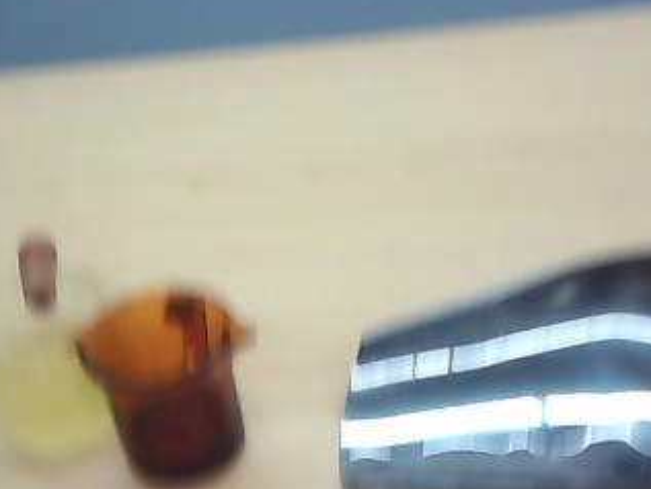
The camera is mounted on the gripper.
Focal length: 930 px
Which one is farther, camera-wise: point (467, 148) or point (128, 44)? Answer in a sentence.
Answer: That would be point (128, 44).
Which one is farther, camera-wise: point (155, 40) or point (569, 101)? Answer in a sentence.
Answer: That would be point (155, 40).
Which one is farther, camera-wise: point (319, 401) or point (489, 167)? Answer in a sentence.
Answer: That would be point (489, 167).
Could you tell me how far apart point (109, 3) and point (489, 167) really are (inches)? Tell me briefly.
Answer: Somewhere around 52.7 inches.
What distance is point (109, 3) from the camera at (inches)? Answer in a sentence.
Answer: I'd say 67.3 inches.
